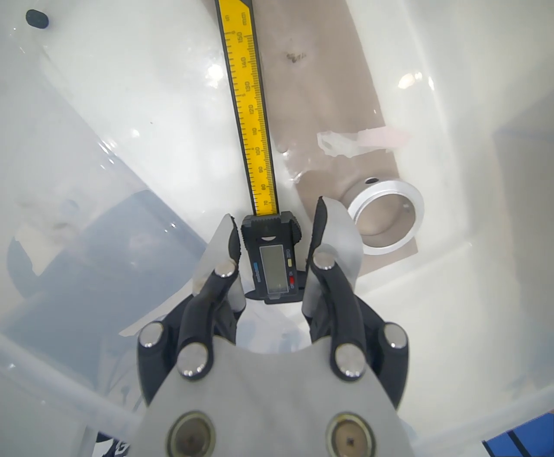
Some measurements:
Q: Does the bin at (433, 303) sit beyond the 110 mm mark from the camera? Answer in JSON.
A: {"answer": true}
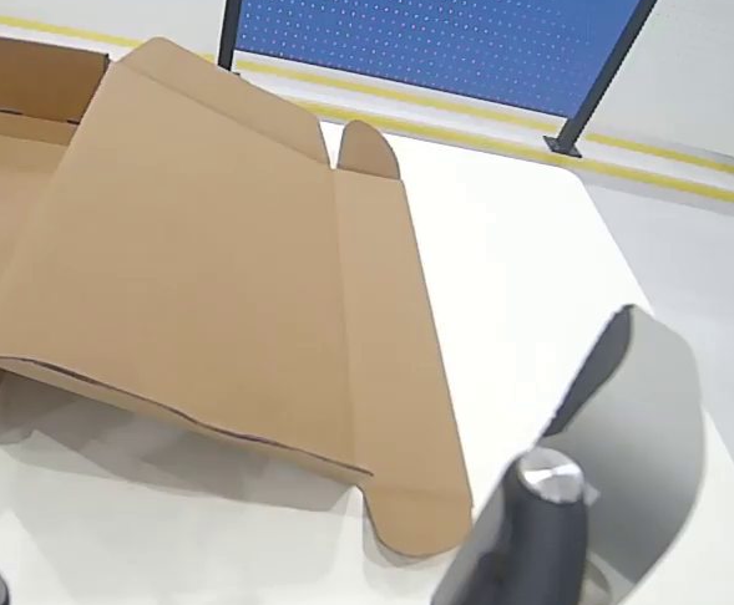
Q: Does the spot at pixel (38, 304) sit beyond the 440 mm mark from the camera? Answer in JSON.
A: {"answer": false}
